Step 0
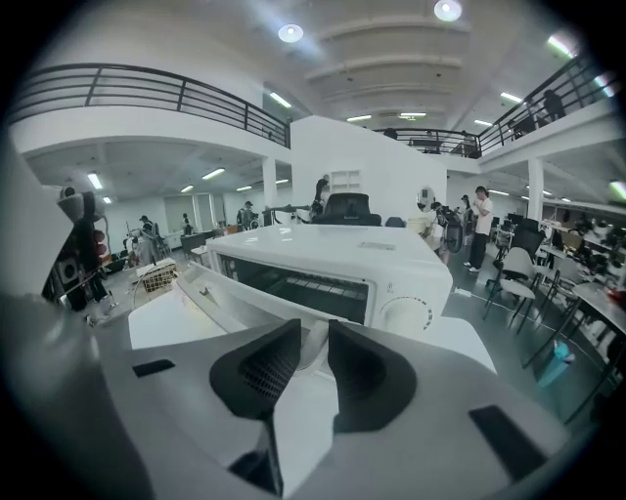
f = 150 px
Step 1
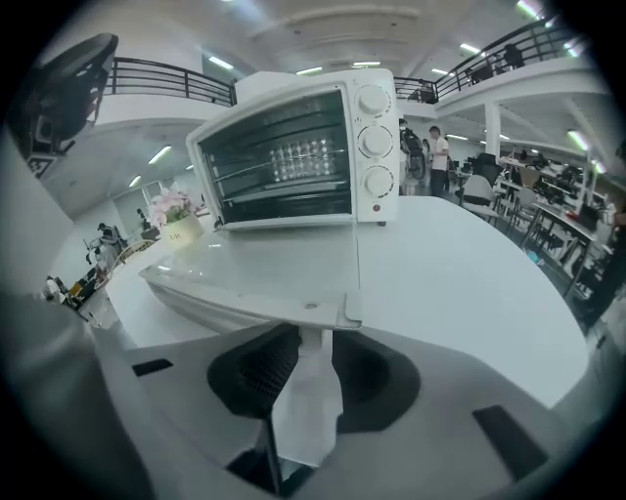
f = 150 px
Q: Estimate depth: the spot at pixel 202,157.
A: Around 0.27 m
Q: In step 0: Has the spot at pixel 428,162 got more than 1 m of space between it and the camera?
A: Yes
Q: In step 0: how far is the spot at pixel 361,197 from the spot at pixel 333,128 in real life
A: Around 3.40 m
